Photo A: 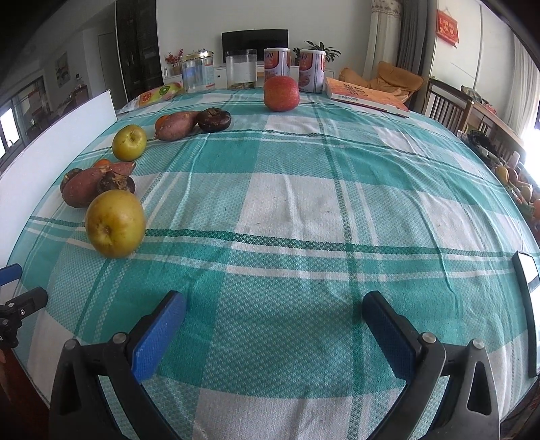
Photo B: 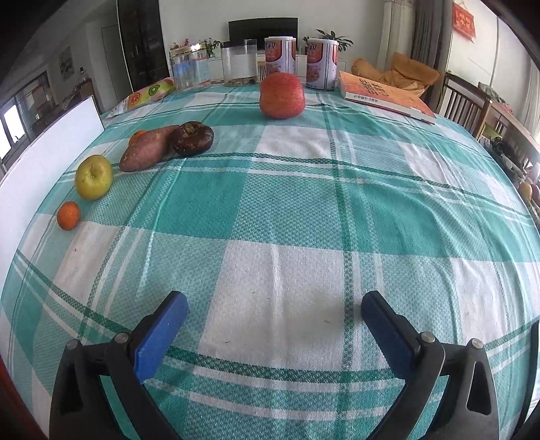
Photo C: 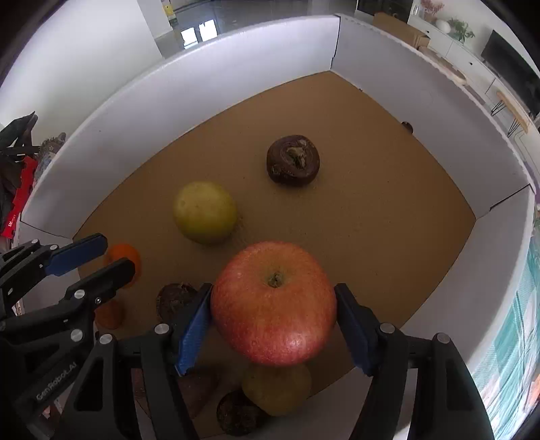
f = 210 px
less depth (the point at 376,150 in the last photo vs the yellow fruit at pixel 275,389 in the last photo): the yellow fruit at pixel 275,389 in the last photo
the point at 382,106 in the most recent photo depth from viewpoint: 20.5 cm
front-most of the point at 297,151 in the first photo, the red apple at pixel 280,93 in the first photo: the point at 297,151 in the first photo
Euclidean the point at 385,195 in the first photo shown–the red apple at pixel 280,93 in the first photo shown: 22.8 cm
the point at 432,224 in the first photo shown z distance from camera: 15.0 cm
